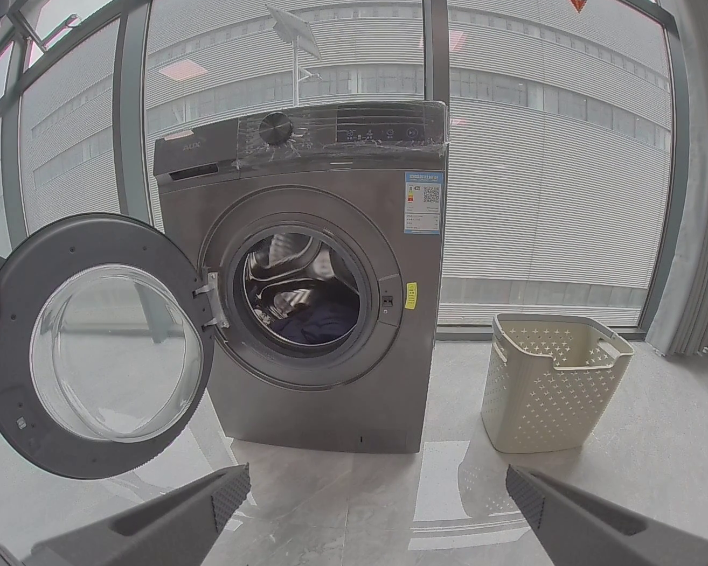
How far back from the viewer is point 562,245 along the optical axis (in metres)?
1.150

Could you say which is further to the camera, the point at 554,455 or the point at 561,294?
the point at 561,294

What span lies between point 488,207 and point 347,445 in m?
1.086

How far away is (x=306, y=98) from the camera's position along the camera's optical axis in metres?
1.129

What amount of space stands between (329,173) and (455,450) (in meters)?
0.773

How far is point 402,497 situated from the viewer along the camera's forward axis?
547 mm

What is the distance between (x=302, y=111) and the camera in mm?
461

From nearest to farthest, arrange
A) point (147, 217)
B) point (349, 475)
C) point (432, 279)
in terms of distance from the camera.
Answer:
point (432, 279), point (349, 475), point (147, 217)

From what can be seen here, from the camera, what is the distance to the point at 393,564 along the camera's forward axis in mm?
387

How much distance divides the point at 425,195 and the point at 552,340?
0.665 meters

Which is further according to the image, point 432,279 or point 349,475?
point 349,475

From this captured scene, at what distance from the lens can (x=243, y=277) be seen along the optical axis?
61.4 centimetres

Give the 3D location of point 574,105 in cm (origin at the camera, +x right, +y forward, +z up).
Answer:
(97.0, 95.4, 85.3)

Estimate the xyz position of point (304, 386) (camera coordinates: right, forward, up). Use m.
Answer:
(-0.122, 0.635, -0.245)

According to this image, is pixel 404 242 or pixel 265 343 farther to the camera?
pixel 265 343

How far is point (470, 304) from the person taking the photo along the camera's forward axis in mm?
1300

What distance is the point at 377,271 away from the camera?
53.9 cm

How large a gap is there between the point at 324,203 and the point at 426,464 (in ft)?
2.276

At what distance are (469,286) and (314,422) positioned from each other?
956 millimetres

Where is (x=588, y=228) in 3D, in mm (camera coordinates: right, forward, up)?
(1131, 1107, 312)

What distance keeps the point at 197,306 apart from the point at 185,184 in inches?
9.83

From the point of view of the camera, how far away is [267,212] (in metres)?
0.528

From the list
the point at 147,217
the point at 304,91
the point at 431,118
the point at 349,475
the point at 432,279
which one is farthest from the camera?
the point at 147,217
